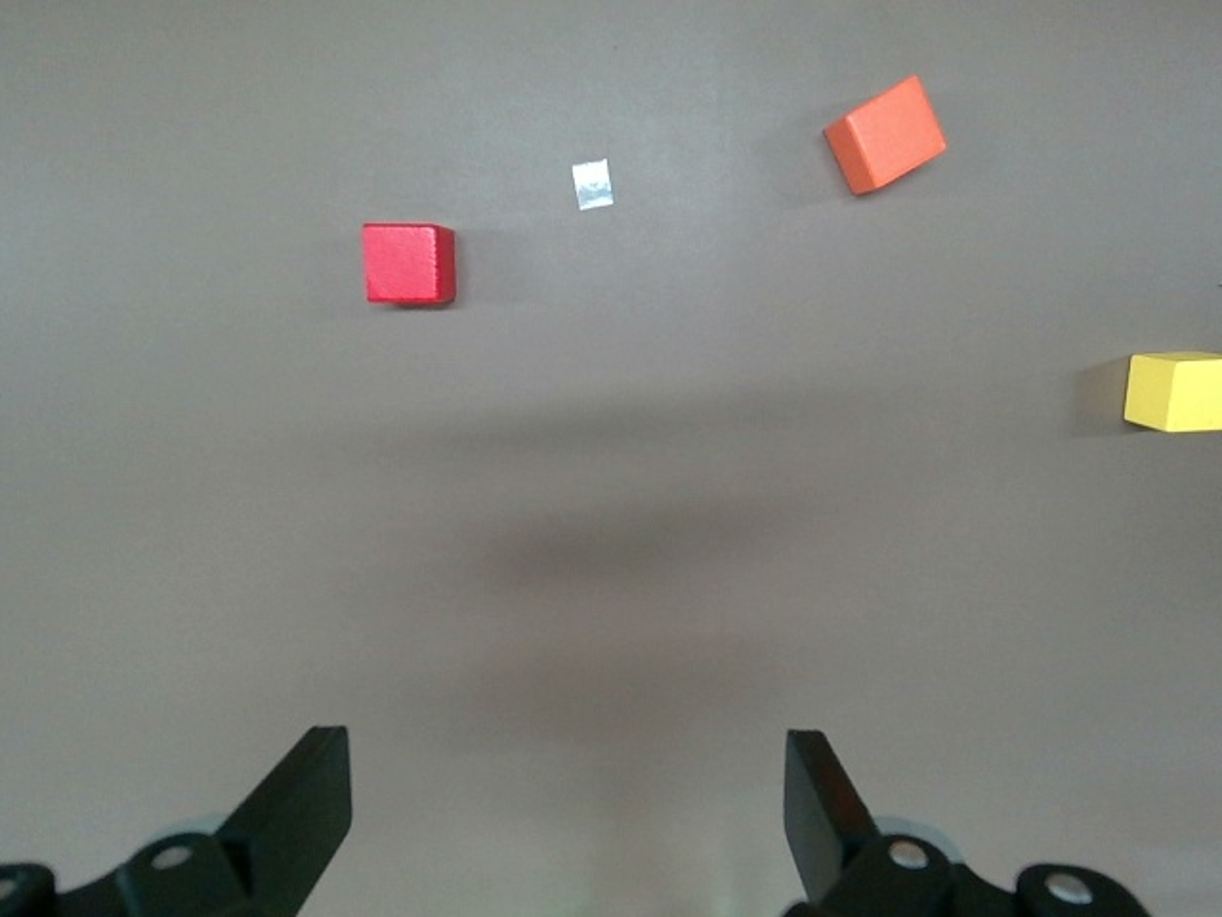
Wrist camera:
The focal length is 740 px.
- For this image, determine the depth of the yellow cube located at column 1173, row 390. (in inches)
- about 19.9in
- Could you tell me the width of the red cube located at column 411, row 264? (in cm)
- about 6.0cm
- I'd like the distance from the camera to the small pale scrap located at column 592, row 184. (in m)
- about 0.509m
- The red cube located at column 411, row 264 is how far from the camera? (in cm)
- about 47.8cm
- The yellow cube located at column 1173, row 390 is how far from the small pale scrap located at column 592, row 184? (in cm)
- about 42.4cm
